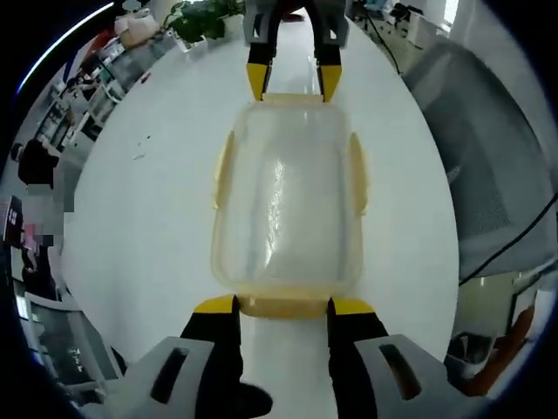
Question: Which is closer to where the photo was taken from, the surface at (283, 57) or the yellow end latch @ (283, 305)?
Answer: the yellow end latch @ (283, 305)

